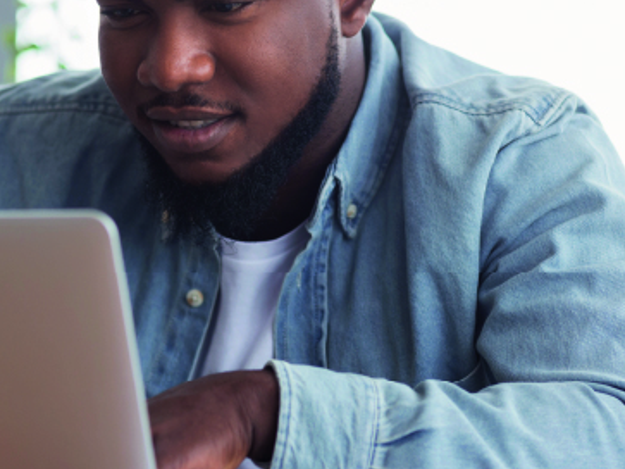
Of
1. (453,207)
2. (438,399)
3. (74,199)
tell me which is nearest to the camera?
(438,399)

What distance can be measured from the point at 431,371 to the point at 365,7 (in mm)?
380

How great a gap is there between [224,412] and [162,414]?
0.13 feet

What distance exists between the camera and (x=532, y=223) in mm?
1050

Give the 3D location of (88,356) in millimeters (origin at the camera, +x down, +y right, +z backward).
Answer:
(57, -106, -574)

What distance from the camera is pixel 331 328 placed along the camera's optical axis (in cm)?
113

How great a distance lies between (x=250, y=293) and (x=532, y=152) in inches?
11.9

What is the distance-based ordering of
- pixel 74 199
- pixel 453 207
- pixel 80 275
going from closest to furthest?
pixel 80 275, pixel 453 207, pixel 74 199

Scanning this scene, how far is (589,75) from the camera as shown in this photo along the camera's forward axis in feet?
6.89

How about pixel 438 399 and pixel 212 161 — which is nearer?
pixel 438 399

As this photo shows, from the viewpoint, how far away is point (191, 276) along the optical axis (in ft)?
3.84

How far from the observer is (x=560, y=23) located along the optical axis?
2.11m

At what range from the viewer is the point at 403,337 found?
109 cm

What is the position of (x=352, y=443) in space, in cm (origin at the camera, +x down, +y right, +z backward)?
(14, 3, -79)

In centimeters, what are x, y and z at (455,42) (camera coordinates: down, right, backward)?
(-34, 26, -215)

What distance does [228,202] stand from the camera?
1.15 metres

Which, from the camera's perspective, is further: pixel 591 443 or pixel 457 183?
pixel 457 183

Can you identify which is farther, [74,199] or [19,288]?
[74,199]

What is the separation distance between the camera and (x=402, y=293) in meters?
1.11

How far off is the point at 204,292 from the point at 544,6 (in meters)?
1.18

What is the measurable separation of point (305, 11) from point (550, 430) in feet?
1.55

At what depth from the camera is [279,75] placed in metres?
1.11

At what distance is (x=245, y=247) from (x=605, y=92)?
3.61 ft
